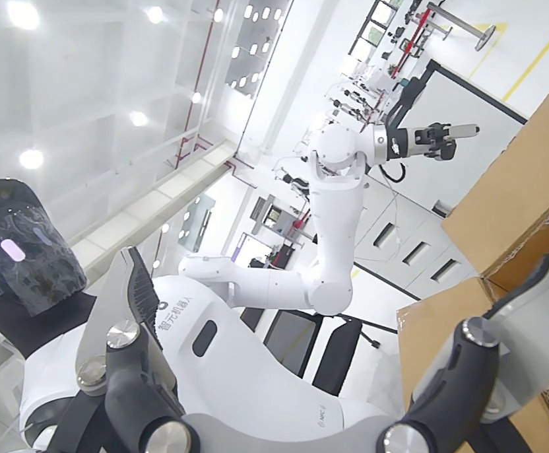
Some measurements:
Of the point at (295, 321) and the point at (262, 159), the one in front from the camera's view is the point at (295, 321).
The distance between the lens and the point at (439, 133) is 0.6 m.
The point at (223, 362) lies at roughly 0.5 m from the camera.
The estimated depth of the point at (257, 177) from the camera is 6.2 m.
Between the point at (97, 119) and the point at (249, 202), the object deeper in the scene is the point at (249, 202).
